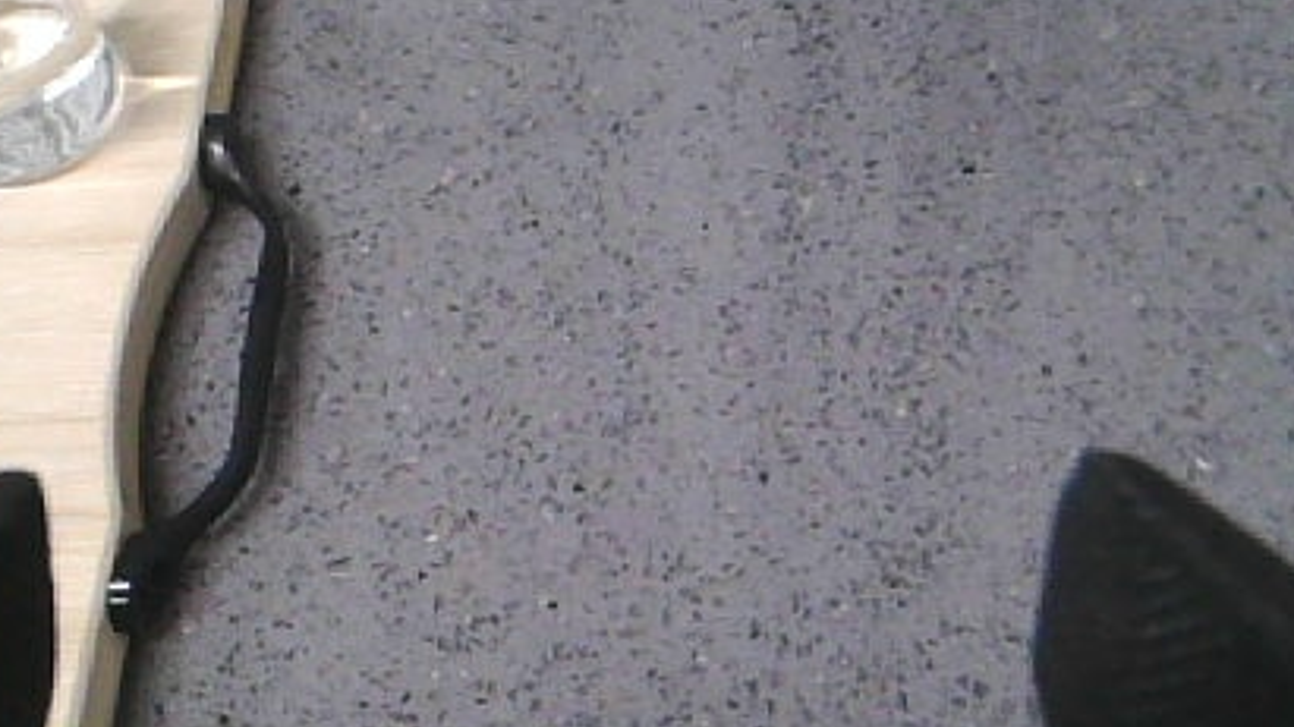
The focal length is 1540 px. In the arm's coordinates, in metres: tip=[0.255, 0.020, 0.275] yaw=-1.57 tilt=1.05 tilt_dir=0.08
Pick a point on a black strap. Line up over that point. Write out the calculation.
Black strap: at (149, 561)
Spot straight below the gripper: below the image
Offset right in the image ≈ -0.098 m
Offset up in the image ≈ 0.073 m
Image right, in the arm's axes = (cos(yaw), sin(yaw)) = (cos(-1.57), sin(-1.57)) = (0.001, -1.000)
Image up, in the arm's axes = (-sin(yaw), cos(yaw)) = (1.000, 0.001)
Move = offset right · image right + offset up · image up = -0.098 · (0.001, -1.000) + 0.073 · (1.000, 0.001) = (0.073, 0.098) m
New position = tip + move = (0.255, 0.020) + (0.073, 0.098) = (0.328, 0.118) m
Length of the move = √(0.073² + 0.098²) = 0.122 m
Already lined up (within 0.02 m)? 0.122 ≥ 0.02, so no
